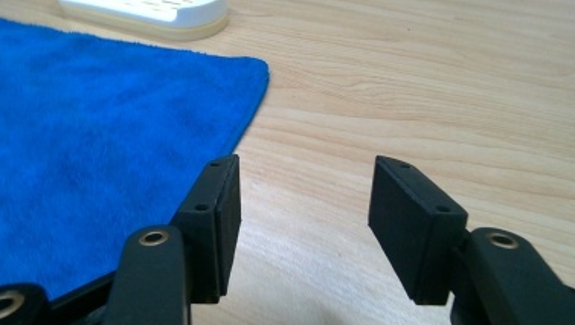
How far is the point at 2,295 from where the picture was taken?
54 mm

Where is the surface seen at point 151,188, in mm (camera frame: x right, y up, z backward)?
(-68, -13, -163)

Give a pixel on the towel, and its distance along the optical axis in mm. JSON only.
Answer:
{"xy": [70, 141], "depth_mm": 183}

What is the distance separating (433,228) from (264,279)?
84 millimetres

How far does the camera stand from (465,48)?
0.885 feet

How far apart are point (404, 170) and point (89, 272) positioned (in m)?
0.129

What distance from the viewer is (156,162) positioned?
174 millimetres

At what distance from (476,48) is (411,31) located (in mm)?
53

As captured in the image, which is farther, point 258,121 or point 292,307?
point 258,121

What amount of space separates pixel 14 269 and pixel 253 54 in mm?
198

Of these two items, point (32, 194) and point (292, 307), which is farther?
point (32, 194)

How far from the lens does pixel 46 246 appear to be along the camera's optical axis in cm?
14.1

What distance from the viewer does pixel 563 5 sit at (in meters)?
0.328

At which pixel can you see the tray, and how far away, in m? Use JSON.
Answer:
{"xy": [145, 6], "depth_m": 0.282}

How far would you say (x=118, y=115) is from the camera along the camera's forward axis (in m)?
0.199

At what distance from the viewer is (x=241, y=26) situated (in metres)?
0.287

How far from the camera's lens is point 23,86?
8.47 inches

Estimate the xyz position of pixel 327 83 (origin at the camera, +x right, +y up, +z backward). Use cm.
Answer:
(2.7, 5.5, -23.2)

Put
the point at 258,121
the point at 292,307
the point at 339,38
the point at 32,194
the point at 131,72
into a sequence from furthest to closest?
1. the point at 339,38
2. the point at 131,72
3. the point at 258,121
4. the point at 32,194
5. the point at 292,307
